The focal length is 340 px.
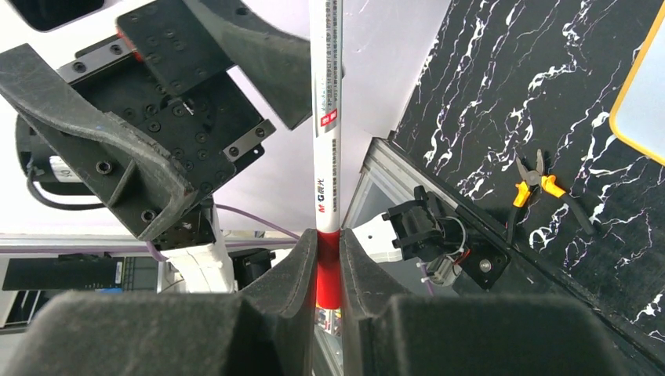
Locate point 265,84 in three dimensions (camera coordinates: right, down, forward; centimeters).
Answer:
(-3.6, -5.6, 17.9)

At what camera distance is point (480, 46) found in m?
0.576

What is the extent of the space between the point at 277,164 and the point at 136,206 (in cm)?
58.4

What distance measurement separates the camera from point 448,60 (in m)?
0.636

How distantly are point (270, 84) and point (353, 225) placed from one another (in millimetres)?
720

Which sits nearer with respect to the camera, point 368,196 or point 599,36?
point 599,36

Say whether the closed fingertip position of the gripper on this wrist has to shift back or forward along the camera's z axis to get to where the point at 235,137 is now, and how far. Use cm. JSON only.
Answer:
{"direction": "forward", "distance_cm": 5.0}

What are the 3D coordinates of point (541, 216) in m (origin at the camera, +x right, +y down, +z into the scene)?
(0.289, 0.035, 0.468)

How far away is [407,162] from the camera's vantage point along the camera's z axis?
0.714 metres

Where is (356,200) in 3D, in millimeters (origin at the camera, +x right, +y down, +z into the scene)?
(59, 24, 868)

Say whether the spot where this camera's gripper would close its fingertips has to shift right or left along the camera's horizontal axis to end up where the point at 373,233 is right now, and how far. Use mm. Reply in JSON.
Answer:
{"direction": "right", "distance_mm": 62}

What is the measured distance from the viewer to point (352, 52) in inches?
26.51

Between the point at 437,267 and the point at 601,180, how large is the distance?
11.13 inches

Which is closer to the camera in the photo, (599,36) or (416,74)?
(599,36)

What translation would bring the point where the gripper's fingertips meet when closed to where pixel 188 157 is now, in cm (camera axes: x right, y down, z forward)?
(-7.8, -3.8, 3.9)

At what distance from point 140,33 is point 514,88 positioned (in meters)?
0.516

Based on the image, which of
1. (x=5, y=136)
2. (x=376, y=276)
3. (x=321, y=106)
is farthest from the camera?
(x=5, y=136)

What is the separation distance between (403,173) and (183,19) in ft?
1.927

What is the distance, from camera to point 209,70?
18.8 cm

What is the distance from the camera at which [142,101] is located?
184mm

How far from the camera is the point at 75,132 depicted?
0.429ft

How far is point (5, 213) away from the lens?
0.568 metres

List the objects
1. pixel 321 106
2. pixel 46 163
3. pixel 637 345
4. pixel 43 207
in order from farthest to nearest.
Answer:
pixel 43 207 → pixel 637 345 → pixel 46 163 → pixel 321 106

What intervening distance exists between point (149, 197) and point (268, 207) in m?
0.634

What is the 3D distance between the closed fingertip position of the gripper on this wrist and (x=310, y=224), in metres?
0.723

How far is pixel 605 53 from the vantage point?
41.6 cm

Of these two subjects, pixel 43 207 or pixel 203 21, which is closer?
pixel 203 21
